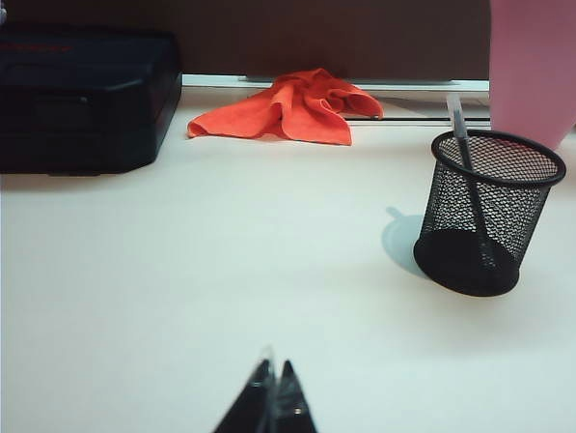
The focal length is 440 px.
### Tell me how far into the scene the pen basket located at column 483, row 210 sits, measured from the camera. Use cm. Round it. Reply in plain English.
About 30 cm.

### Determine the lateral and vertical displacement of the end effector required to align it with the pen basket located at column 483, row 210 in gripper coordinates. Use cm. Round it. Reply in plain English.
It's 12 cm right and 7 cm down in the gripper's frame.

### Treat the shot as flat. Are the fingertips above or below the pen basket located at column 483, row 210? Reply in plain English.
In the shot, the fingertips are below the pen basket located at column 483, row 210.

